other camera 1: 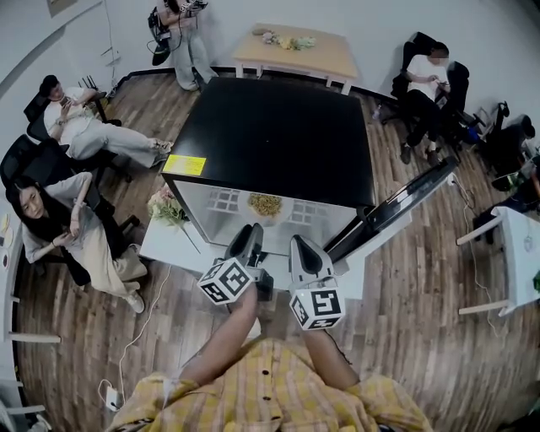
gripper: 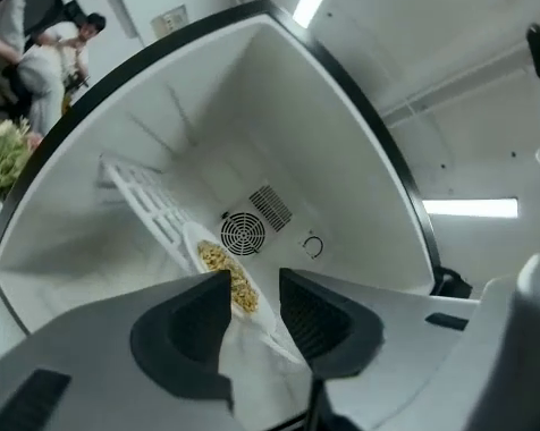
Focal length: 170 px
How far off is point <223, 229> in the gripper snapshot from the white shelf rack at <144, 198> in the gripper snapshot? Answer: 6.6 inches.
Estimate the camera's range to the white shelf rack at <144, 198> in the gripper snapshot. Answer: 5.3 inches.
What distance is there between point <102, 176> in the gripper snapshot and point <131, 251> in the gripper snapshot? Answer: 7.2 inches.
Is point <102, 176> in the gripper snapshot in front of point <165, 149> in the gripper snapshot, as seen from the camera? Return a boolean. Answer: True
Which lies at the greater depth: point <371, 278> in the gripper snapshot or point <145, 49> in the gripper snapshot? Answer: Point <371, 278> in the gripper snapshot.
